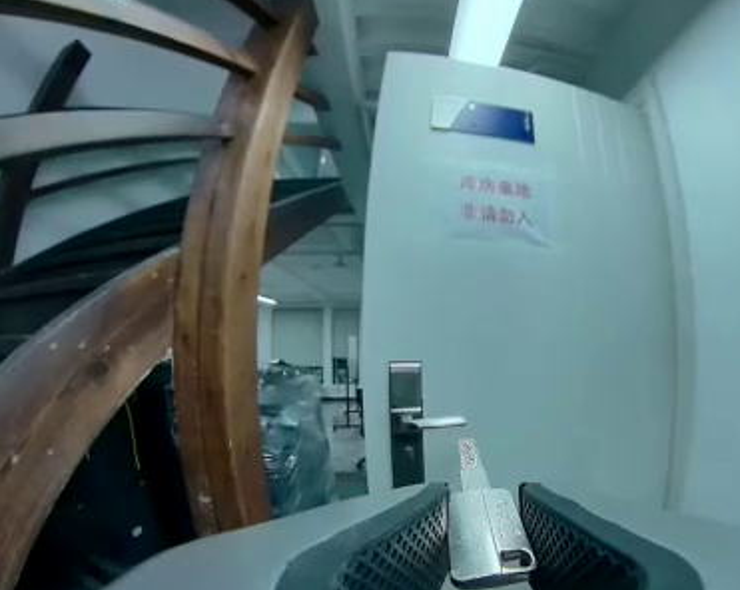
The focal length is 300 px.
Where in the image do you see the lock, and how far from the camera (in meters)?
(405, 427), 0.591 meters

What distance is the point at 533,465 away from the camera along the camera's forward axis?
21.62 inches

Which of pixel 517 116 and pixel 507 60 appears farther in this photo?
pixel 507 60

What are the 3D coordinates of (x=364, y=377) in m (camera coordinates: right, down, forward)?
(-0.017, 0.170, 0.627)

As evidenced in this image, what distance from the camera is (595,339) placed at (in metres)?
0.580

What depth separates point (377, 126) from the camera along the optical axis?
725mm

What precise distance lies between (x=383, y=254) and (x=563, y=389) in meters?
0.520

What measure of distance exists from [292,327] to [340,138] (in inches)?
75.79

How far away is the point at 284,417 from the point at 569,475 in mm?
1033

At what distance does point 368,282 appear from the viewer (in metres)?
0.661

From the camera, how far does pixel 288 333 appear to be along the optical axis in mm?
3092

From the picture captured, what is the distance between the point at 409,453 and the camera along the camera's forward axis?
580 millimetres

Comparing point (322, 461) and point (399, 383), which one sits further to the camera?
point (322, 461)

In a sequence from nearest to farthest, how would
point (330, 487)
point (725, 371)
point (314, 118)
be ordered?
point (725, 371), point (330, 487), point (314, 118)

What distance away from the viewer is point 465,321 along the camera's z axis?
0.624 m

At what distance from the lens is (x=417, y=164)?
0.698 meters

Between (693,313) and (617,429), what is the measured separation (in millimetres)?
391

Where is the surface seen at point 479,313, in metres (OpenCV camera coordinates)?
(0.234, 0.038, 0.624)

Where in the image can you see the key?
(481, 519)
